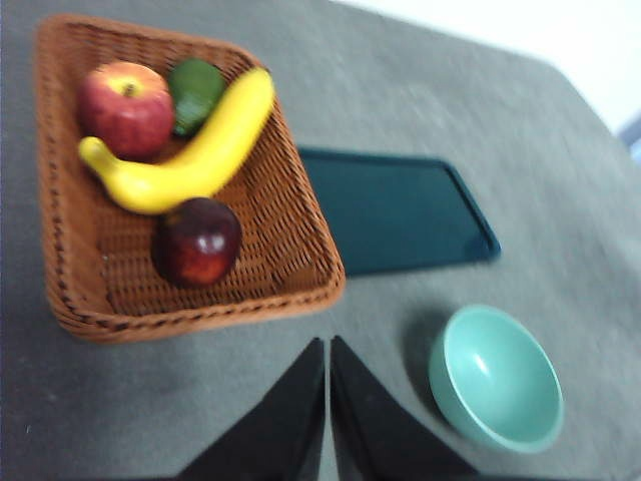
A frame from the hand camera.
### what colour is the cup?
pale mint green

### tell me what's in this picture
a woven basket of fruit sits on a grey table next to a dark tray and a cup, with a black gripper at the bottom edge.

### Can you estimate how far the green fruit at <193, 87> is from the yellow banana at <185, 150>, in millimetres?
61

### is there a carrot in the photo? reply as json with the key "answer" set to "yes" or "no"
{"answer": "no"}

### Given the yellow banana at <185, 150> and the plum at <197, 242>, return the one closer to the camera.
plum

